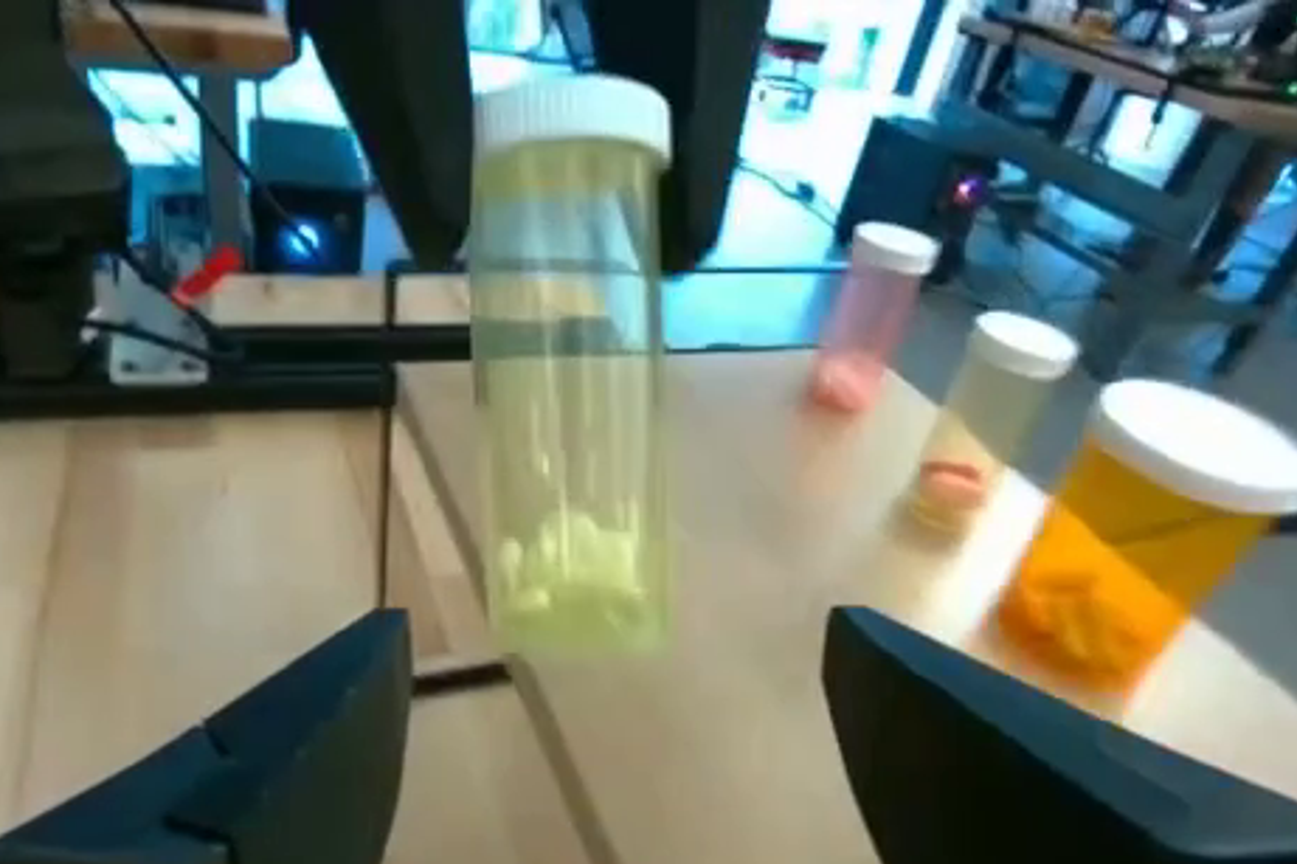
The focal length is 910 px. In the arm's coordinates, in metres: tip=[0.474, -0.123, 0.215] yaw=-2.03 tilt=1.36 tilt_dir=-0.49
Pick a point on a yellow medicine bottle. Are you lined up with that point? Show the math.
Yellow medicine bottle: at (566, 423)
Going straight down, the gripper lands at: (642, 651)
Offset right in the image ≈ -0.013 m
Offset up in the image ≈ 0.000 m
Image right, in the arm's axes = (cos(yaw), sin(yaw)) = (cos(-2.03), sin(-2.03)) = (-0.443, -0.896)
Image up, in the arm's axes = (-sin(yaw), cos(yaw)) = (0.896, -0.443)
Move = offset right × image right + offset up × image up = -0.013 × (-0.443, -0.896) + 0.000 × (0.896, -0.443) = (0.006, 0.012) m
Target = tip + move = (0.474, -0.123) + (0.006, 0.012) = (0.480, -0.111) m
Distance to move = √(0.006² + 0.012²) = 0.013 m
Lined up (within 0.02 m)? 0.013 < 0.02, so yes
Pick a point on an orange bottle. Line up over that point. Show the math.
Orange bottle: at (1138, 536)
Going straight down, the gripper lands at: (642, 651)
Offset right in the image ≈ 0.128 m
Offset up in the image ≈ 0.088 m
Image right, in the arm's axes = (cos(yaw), sin(yaw)) = (cos(-2.03), sin(-2.03)) = (-0.443, -0.896)
Image up, in the arm's axes = (-sin(yaw), cos(yaw)) = (0.896, -0.443)
Move = offset right × image right + offset up × image up = 0.128 × (-0.443, -0.896) + 0.088 × (0.896, -0.443) = (0.022, -0.154) m
Target = tip + move = (0.474, -0.123) + (0.022, -0.154) = (0.496, -0.277) m
Distance to move = √(0.022² + (-0.154)²) = 0.156 m
Lined up to begin with (within 0.02 m)? 0.156 ≥ 0.02, so no
